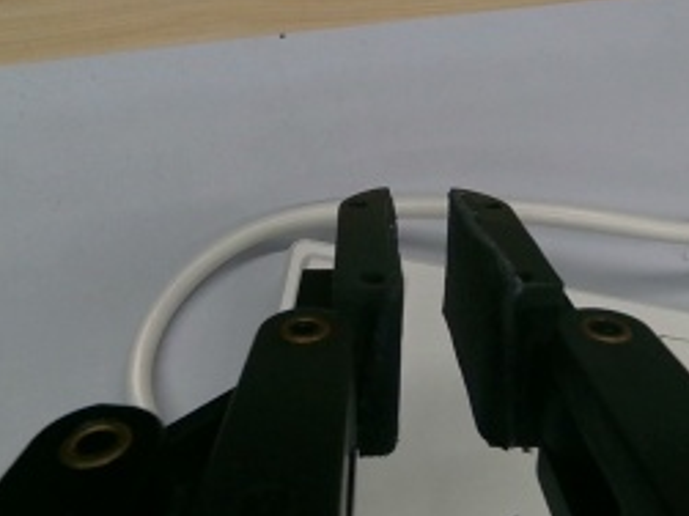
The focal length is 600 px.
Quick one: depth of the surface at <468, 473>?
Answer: 15.0 cm
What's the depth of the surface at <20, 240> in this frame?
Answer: 18.9 cm
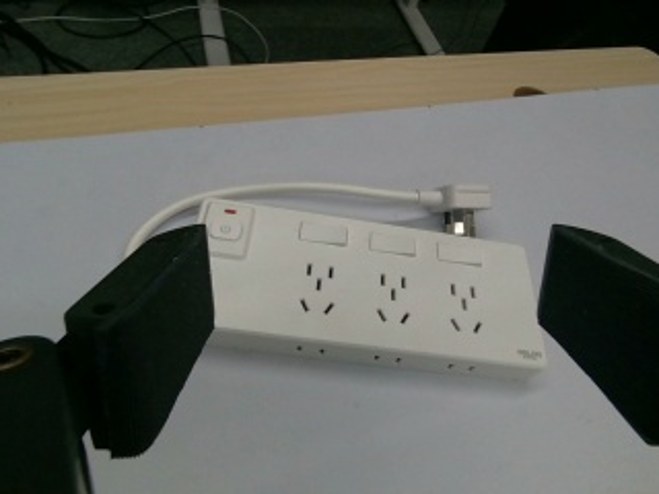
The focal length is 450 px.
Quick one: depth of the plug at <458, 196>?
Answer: 29.8 cm
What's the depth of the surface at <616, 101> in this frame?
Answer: 44.9 cm
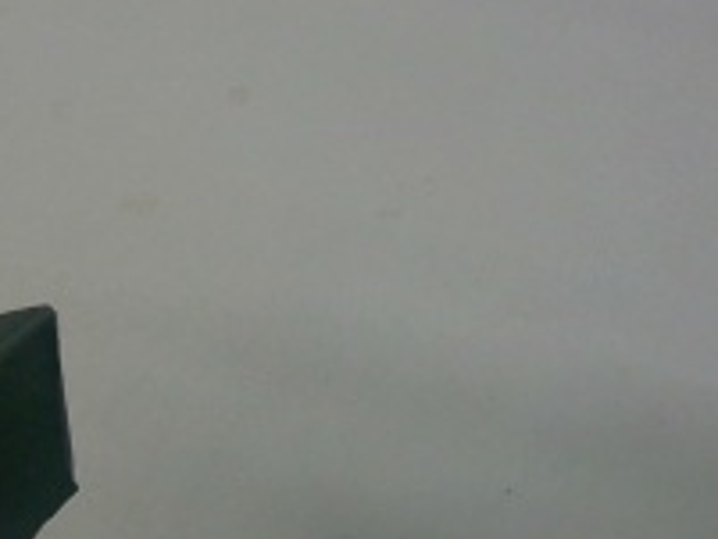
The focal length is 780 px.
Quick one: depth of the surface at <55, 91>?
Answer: 21.5 cm
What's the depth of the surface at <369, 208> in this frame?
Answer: 17.9 cm
